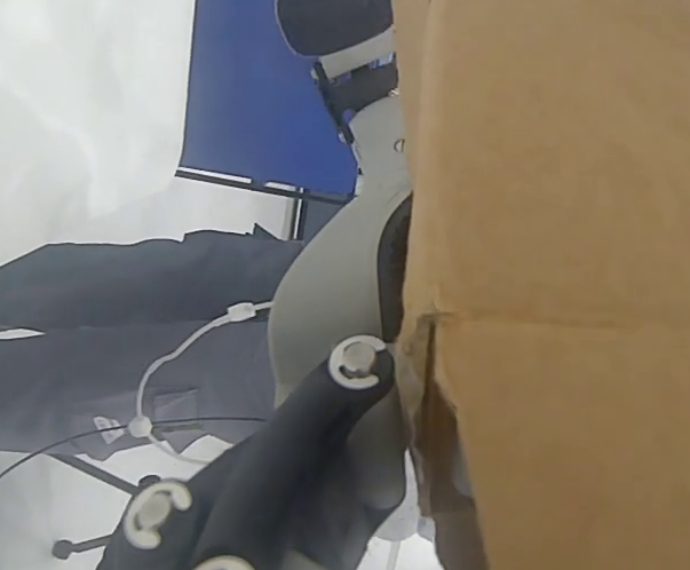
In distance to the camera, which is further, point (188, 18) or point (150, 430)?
point (150, 430)

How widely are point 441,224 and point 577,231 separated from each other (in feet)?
0.069

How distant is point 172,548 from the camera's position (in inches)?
2.92

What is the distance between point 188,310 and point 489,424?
1.029 metres

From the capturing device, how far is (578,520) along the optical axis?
0.061 metres

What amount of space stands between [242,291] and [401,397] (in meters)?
0.986

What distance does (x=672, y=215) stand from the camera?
0.080 m

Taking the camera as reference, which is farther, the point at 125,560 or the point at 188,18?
the point at 188,18

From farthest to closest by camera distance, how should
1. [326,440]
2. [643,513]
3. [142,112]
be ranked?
[142,112] > [326,440] > [643,513]

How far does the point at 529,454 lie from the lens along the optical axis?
0.215ft

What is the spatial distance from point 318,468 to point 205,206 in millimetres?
2670

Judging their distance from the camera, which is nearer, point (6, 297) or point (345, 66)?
point (345, 66)

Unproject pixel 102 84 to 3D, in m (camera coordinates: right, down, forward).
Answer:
(-0.186, -0.155, 0.438)

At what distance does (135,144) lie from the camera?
0.516 m

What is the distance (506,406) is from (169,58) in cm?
56.5

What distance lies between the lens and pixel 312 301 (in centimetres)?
11.4

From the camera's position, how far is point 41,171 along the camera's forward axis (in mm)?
387

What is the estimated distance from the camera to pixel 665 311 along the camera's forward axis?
7.2 cm

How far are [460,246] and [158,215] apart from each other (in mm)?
2190

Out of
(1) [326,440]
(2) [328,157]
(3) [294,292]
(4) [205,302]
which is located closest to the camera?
(1) [326,440]

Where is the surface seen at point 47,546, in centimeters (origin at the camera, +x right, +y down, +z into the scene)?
(-89.9, 79.2, 182.3)

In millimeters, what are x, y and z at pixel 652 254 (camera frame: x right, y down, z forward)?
(46, -4, 77)

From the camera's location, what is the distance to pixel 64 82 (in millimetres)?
388
